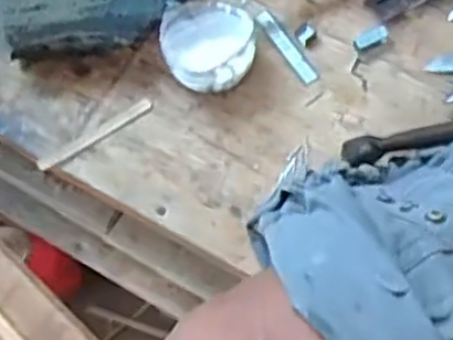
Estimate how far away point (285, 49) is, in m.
0.50
